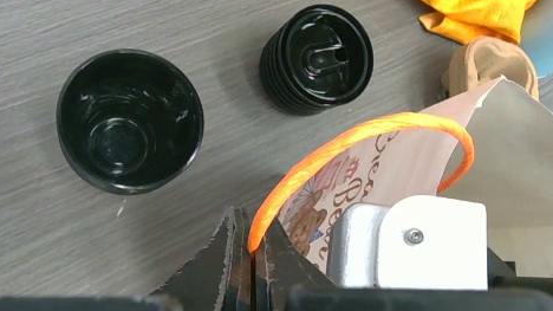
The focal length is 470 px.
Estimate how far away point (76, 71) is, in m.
0.275
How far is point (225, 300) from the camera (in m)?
0.078
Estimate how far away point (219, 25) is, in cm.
45.3
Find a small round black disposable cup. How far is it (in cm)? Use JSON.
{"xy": [130, 120], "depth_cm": 36.3}
